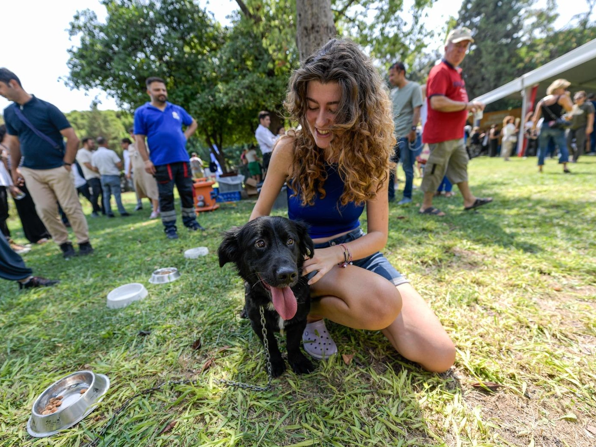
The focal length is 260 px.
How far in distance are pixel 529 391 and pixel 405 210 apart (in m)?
4.08

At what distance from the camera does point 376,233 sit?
6.83ft

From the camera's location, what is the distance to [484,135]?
18.6 m

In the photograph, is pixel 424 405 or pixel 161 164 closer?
pixel 424 405

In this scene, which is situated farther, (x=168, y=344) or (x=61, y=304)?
(x=61, y=304)

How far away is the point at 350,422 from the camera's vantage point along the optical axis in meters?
1.48

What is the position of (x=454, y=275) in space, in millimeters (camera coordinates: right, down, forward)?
(1710, 562, 2869)

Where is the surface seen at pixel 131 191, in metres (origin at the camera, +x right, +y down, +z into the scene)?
(-14.60, -2.85, 22.98)

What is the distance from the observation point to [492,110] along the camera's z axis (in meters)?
29.5

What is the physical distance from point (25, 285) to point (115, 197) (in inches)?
221

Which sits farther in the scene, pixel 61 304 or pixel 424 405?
pixel 61 304

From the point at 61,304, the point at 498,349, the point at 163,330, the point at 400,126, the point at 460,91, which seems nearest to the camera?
the point at 498,349

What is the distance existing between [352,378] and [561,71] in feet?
56.6

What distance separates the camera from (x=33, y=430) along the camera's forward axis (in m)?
1.52

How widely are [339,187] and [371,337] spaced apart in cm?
122

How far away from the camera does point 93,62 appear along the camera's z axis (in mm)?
10994

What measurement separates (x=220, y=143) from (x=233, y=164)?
18.9ft

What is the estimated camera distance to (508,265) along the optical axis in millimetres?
2986

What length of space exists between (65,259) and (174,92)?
9413 millimetres

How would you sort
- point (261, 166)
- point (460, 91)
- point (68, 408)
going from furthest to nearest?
point (261, 166), point (460, 91), point (68, 408)

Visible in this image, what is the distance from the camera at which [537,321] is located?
210 centimetres

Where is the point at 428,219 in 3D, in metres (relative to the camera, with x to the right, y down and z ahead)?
(2.29, -0.07, 4.61)

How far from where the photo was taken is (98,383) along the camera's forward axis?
1771 millimetres
